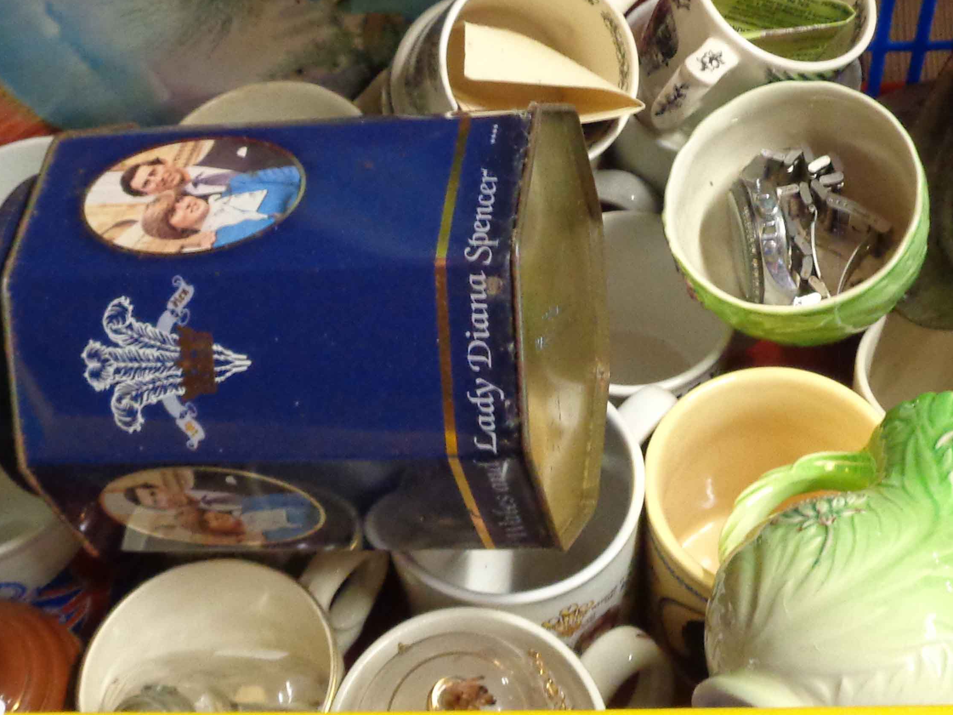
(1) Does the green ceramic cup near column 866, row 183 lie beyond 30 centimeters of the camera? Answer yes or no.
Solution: yes
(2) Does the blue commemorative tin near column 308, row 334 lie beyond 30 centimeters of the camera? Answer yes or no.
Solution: yes
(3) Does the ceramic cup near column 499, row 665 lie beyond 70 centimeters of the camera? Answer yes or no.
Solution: no
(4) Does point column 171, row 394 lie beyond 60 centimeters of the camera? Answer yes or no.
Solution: no
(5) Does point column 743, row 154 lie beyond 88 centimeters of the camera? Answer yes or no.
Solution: no
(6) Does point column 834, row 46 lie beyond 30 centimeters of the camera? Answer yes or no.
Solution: yes
